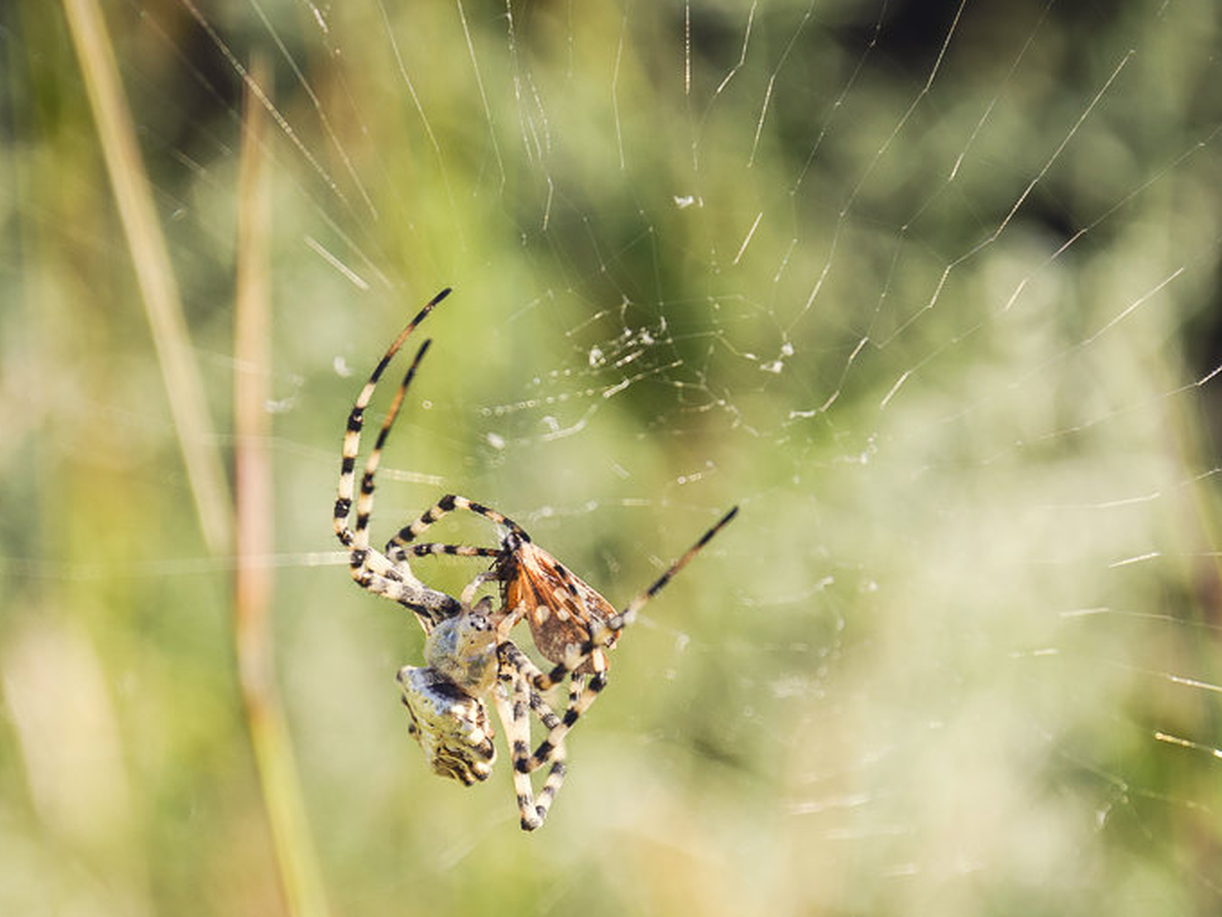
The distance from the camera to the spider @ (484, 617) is 5.1 inches.
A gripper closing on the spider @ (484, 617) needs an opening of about 1.3 inches.
